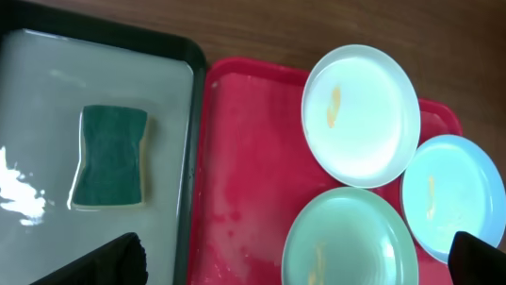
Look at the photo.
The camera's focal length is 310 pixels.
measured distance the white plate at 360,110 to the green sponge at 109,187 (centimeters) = 30.7
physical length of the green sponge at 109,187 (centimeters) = 9.0
